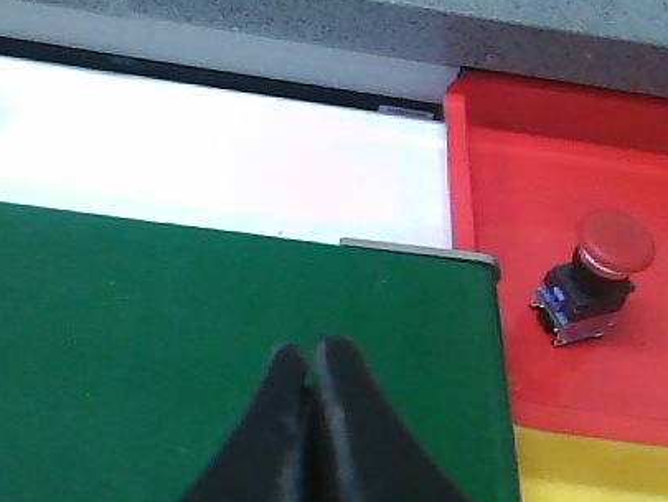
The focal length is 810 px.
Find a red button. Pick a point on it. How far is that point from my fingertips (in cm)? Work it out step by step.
Where the fingertips would meet: at (329, 407), depth ≈ 11.7 cm
Red button: at (616, 243), depth ≈ 39.8 cm
Forward = object depth - fingertip depth = 39.8 - 11.7 = 28.1 cm
Right of the fingertips ≈ 14.7 cm
Down from the fingertips ≈ -0.3 cm
Distance = sqrt(forward^2 + right^2 + down^2) = sqrt(28.1^2 + 14.7^2 + (-0.3)^2) = 31.7 cm
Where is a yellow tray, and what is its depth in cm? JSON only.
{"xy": [597, 496], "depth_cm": 38.9}
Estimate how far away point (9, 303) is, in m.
0.344
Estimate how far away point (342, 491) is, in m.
0.077
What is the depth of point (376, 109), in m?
0.561
